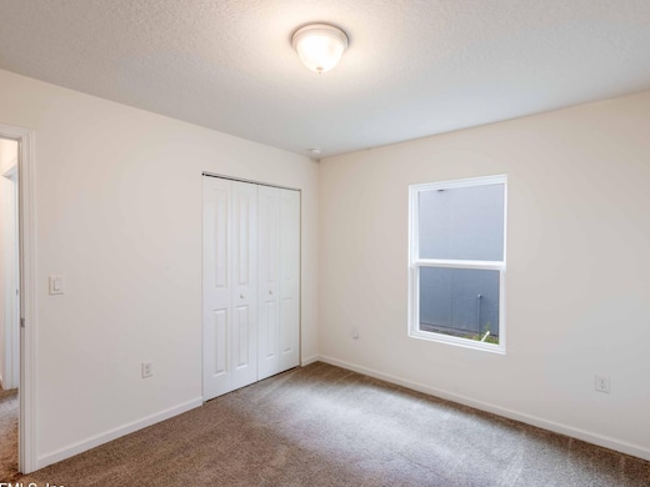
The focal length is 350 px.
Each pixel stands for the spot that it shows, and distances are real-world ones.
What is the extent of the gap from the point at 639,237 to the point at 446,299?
1570 mm

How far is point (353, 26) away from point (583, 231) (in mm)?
2176

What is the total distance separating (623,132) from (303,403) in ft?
10.5

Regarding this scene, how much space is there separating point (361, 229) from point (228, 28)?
250 cm

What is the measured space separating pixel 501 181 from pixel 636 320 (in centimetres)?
137

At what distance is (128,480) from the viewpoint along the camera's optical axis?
210cm

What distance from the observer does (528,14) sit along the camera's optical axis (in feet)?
5.07

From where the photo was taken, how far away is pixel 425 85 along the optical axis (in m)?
2.25

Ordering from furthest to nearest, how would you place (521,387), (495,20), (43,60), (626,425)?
(521,387)
(626,425)
(43,60)
(495,20)

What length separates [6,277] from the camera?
342cm

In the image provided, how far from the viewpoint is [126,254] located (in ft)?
8.70

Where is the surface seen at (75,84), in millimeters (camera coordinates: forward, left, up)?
(2284, 1602, 1024)

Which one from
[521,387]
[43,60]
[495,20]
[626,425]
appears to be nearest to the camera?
[495,20]

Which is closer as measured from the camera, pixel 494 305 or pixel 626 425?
pixel 626 425

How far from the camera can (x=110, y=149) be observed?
8.42 ft

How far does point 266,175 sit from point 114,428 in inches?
99.2

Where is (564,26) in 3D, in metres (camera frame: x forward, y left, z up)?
(1.63, -1.11, 1.01)

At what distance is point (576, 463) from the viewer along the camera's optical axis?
7.35 feet

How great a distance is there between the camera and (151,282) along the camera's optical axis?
2.80 meters

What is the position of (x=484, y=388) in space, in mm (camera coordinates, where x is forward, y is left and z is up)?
(2998, -1378, -1259)

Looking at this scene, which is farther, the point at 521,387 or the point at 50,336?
the point at 521,387

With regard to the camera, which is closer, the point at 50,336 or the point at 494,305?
the point at 50,336

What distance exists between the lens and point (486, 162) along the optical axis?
2986 millimetres
